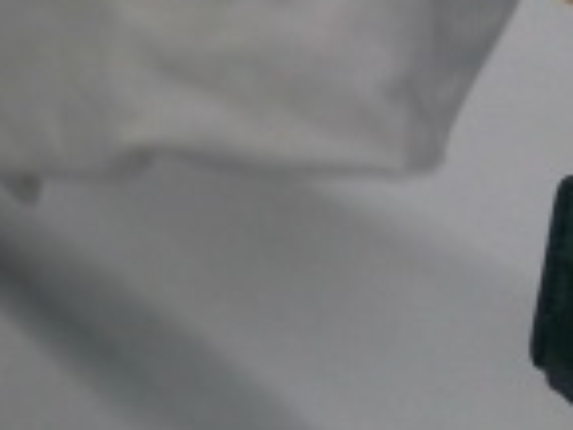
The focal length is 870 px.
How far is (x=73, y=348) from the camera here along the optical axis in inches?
7.81

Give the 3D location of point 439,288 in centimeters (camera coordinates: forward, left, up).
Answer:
(25.1, -4.0, -2.0)

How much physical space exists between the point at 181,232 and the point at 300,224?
0.120ft

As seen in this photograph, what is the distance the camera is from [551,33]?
40.4cm

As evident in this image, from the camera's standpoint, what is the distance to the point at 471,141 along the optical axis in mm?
317

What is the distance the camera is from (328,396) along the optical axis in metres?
0.211

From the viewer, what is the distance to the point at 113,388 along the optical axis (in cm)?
19.4

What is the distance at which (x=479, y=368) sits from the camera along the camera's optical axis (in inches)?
9.16

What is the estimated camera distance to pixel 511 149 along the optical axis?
31.9 cm

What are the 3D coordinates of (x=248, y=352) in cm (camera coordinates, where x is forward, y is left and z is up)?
(21.4, 1.0, -3.3)

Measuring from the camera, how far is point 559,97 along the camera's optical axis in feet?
1.174

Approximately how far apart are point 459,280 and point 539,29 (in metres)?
0.191

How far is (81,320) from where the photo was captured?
206 millimetres

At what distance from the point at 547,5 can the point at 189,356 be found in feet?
0.973

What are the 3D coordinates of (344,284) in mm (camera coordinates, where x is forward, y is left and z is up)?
(242, -14, -18)
